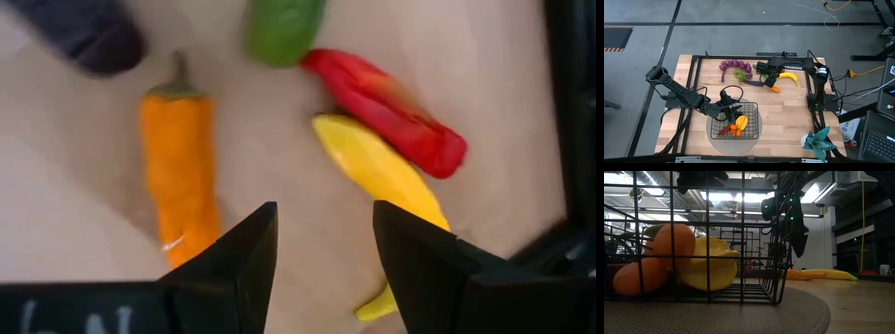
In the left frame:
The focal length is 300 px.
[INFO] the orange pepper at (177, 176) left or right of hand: left
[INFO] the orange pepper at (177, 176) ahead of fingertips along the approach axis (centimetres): 3
